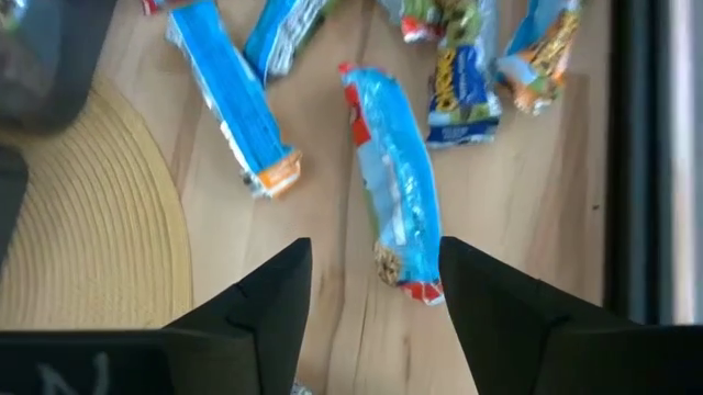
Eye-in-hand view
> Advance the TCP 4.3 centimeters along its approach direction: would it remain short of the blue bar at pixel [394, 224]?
Yes.
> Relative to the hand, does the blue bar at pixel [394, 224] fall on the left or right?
My answer: right.
